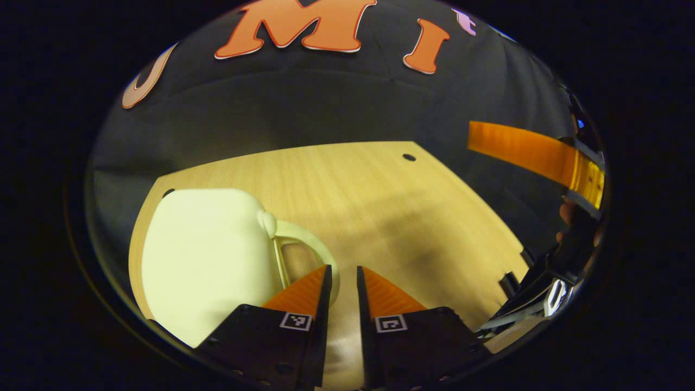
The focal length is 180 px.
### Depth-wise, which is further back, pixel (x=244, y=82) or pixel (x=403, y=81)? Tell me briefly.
As for pixel (x=244, y=82) and pixel (x=403, y=81), the farther away is pixel (x=403, y=81).

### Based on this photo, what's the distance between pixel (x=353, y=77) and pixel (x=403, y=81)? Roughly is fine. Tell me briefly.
The actual distance between pixel (x=353, y=77) and pixel (x=403, y=81) is close to 0.17 m.

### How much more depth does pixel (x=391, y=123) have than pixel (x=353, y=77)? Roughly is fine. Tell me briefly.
With pixel (x=353, y=77) set to zero depth, pixel (x=391, y=123) sits at 0.19 m.

